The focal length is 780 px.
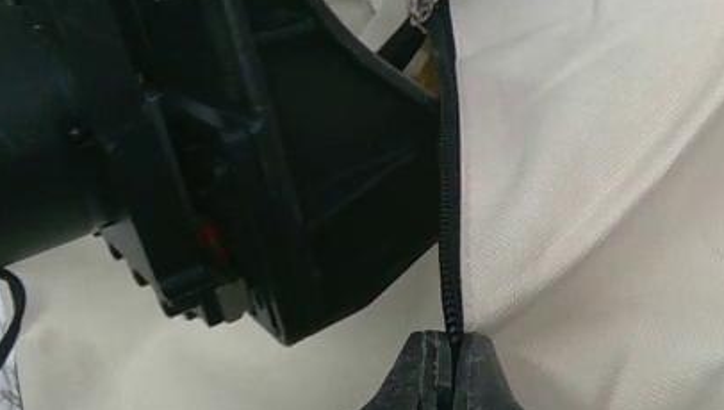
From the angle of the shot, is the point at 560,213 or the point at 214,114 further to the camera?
the point at 560,213

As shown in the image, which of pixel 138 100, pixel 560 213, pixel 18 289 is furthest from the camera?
pixel 18 289

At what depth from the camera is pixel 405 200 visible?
18.9 centimetres

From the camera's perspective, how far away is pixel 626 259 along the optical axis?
0.223 meters

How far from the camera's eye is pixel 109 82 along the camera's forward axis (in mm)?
151

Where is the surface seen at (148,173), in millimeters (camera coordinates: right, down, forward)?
(-40, -6, 159)

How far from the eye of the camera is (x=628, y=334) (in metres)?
0.220

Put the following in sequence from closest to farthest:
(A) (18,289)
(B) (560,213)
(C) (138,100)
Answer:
(C) (138,100) → (B) (560,213) → (A) (18,289)

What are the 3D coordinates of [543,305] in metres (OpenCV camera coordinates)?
(0.053, 0.029, 0.219)

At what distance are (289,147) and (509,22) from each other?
0.307ft

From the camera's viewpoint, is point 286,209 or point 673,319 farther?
point 673,319

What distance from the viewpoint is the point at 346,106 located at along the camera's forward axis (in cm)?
17.4

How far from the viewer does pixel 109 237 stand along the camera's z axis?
194 millimetres

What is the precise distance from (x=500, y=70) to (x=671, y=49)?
5.3cm

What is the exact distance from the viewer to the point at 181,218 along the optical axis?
0.542ft

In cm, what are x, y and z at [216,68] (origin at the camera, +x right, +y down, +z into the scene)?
(-2.6, -2.5, 14.9)

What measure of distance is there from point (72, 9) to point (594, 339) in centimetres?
15.8

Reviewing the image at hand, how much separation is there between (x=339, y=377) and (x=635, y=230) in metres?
0.121

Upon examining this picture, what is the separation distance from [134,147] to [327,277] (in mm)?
48

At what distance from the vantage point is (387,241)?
0.188 m

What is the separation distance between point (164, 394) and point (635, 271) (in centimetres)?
18.3

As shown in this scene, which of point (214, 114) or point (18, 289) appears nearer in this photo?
point (214, 114)

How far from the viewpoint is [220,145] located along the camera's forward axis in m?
0.152
